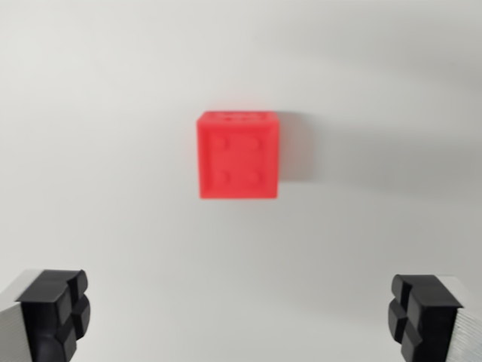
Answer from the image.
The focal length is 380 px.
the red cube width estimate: 53 mm.
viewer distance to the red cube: 252 mm.
